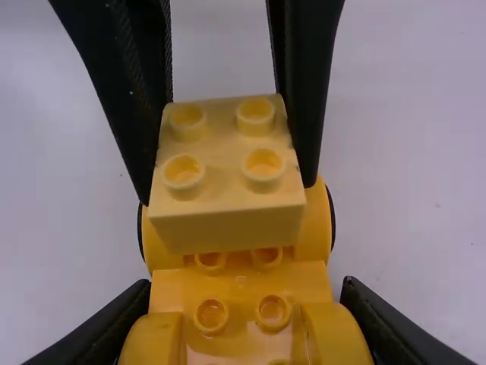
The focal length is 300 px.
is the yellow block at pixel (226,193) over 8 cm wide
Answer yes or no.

no

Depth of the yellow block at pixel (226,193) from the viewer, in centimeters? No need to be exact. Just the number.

6

